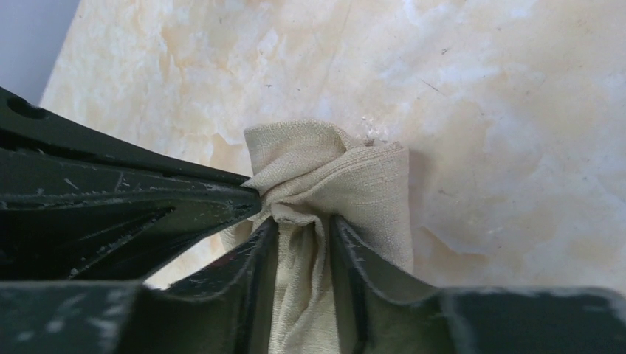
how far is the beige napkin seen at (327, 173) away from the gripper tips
approx. 3.4 cm

